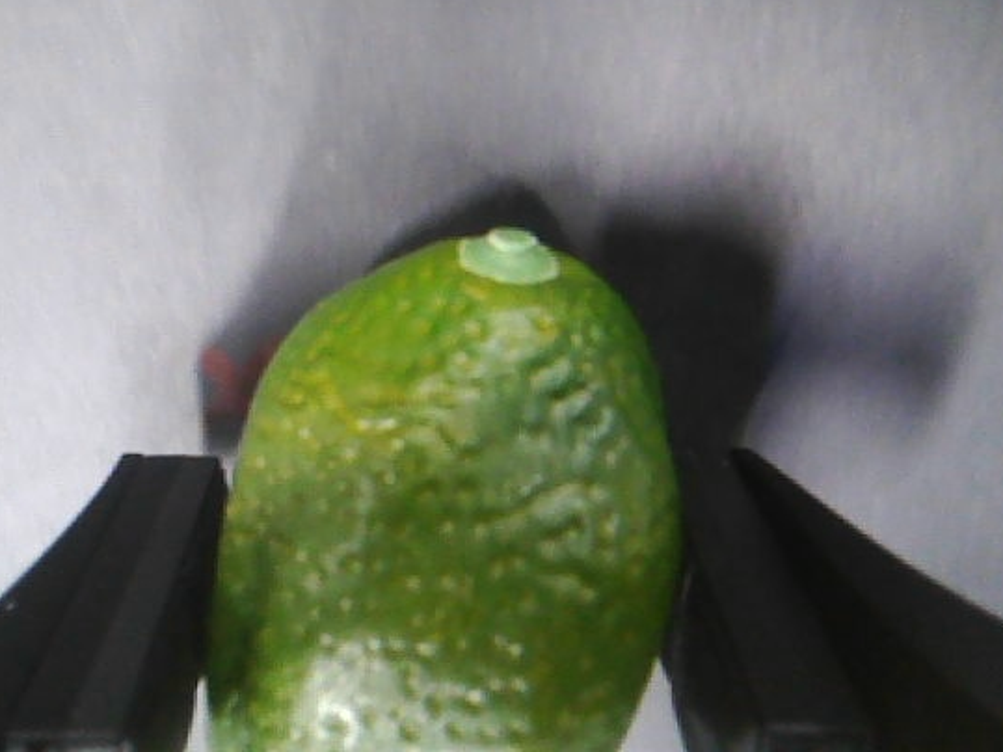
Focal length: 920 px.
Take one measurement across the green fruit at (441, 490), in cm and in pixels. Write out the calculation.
Real size: about 4.8 cm
Opposite edges: (235, 490), (676, 490)
Apparent size = 676 - 235 = 441 px
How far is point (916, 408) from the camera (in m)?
0.123
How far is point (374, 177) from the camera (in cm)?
11.8
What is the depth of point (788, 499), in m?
0.100
